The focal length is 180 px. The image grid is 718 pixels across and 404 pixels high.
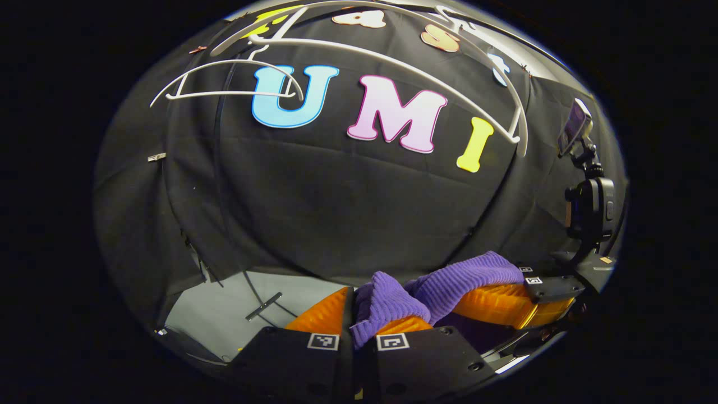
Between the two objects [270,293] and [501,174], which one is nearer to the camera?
[501,174]

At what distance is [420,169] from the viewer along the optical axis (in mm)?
632

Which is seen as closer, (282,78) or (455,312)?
(455,312)

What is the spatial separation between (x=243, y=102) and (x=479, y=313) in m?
0.86

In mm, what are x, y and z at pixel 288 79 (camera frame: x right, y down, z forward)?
(-253, -515, 456)

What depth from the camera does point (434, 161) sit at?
0.62 meters

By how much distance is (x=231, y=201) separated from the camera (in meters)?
0.67

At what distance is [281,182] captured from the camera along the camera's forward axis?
641mm

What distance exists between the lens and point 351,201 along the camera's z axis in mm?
686

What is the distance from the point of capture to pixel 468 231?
775 mm

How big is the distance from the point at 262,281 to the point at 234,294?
24.8 centimetres

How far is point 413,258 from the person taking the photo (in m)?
0.85

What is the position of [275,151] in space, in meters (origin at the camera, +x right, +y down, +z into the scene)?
(-0.307, -0.224, 0.585)

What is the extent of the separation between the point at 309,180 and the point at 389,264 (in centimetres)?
60.9

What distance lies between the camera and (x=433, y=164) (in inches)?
24.72

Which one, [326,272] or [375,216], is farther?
[326,272]

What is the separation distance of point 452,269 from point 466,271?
0.47 inches

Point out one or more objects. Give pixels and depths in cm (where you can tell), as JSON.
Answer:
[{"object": "purple ribbed knit garment", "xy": [392, 297], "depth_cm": 9.5}, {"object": "bare white hanger", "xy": [404, 62]}]
